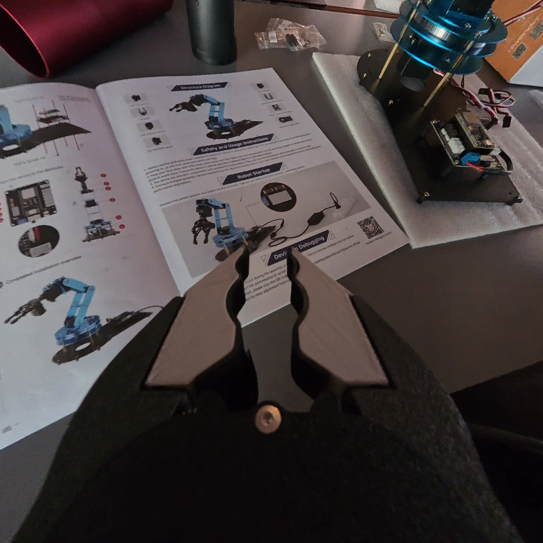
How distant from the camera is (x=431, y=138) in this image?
0.27 metres

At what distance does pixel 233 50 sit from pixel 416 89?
0.807 ft

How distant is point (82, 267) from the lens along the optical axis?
6.21 inches

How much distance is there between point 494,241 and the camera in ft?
0.79

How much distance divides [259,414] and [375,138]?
316 mm

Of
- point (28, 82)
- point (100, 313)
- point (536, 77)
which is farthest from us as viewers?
point (536, 77)

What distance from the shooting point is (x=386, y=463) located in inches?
1.76

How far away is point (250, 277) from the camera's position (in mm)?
181

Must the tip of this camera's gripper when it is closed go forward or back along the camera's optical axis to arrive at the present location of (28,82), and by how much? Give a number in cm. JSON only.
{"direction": "forward", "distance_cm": 7.1}

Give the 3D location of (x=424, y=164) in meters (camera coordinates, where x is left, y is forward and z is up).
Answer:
(-0.170, 0.253, 0.119)

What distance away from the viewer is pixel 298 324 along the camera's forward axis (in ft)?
0.27

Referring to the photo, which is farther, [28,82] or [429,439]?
[28,82]

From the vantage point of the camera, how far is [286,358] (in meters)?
0.16

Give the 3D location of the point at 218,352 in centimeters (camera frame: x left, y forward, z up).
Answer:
(1.6, 7.1, -2.5)

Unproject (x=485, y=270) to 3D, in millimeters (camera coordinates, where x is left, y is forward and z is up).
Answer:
(-209, 223, 1)

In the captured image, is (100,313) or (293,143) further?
(293,143)

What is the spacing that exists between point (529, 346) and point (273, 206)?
0.841 feet

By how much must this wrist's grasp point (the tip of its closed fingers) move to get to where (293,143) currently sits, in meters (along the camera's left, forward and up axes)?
(-0.024, 0.098, 0.127)

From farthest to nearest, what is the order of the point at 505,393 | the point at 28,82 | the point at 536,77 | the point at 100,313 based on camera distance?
the point at 536,77 → the point at 28,82 → the point at 505,393 → the point at 100,313

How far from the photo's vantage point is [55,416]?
0.13 meters

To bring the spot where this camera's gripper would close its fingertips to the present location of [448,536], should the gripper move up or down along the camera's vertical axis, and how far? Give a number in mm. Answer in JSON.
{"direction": "down", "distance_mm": 58}

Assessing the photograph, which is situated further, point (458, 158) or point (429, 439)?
point (458, 158)

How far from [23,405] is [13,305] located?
0.200 feet

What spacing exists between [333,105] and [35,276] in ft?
1.14

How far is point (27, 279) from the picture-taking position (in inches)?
5.91

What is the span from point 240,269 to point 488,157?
0.28 meters

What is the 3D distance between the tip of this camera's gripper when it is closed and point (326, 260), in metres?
0.07
